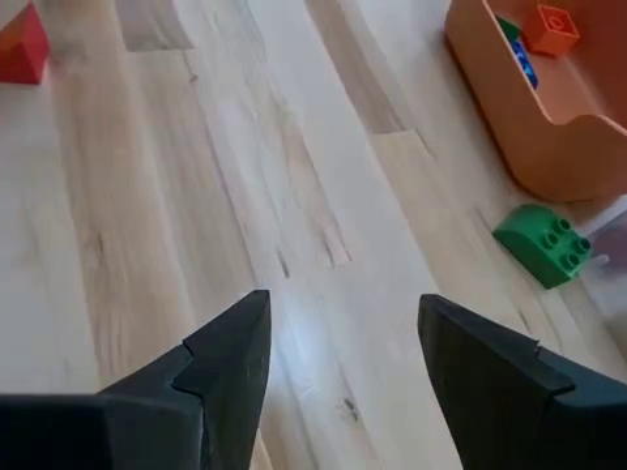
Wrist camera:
1. If a banner gradually covered the image from the top down, which of the red block seen at x=20, y=46 or the green block seen at x=536, y=235 would be hidden first?
the red block
2. With a horizontal ruler's zero at the left edge of the photo, which has the larger reading, the green block seen at x=536, y=235 or the red block seen at x=20, y=46?
the green block
3. If the aim is to nudge the red block seen at x=20, y=46 so it ends up nearer the green block seen at x=536, y=235, should the gripper contact the red block seen at x=20, y=46 on its left or right side from the camera's perspective?
left
4. Which is safer from a crop that removes the top part of the photo, the green block seen at x=536, y=235 or the red block seen at x=20, y=46?
the green block
